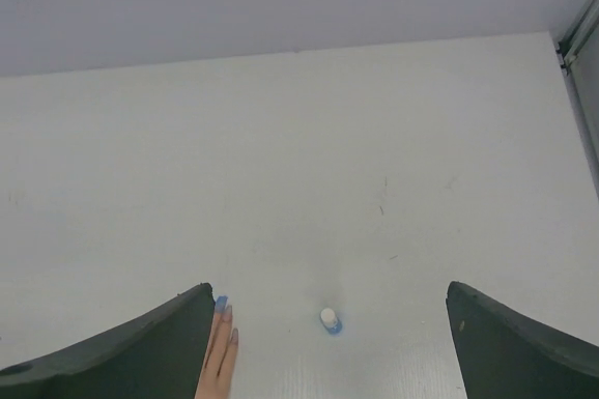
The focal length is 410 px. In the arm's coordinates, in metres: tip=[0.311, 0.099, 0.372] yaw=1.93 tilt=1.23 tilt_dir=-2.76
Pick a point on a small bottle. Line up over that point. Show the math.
Small bottle: pixel (330, 321)
Spot straight below the gripper: (349, 358)
Offset right in the picture: about -0.021 m
Offset up in the picture: about 0.038 m
Picture right, in the arm's axes = (cos(yaw), sin(yaw)) = (cos(1.93), sin(1.93)) = (-0.352, 0.936)
Picture up, in the arm's axes = (-sin(yaw), cos(yaw)) = (-0.936, -0.352)
Move = offset right * picture right + offset up * picture up = -0.021 * (-0.352, 0.936) + 0.038 * (-0.936, -0.352) = (-0.028, -0.033) m
Goal = tip + move = (0.311, 0.099) + (-0.028, -0.033) = (0.283, 0.066) m
Distance to move = sqrt((-0.028)^2 + (-0.033)^2) = 0.043 m
Already lined up (within 0.02 m)? 0.043 >= 0.02, so no
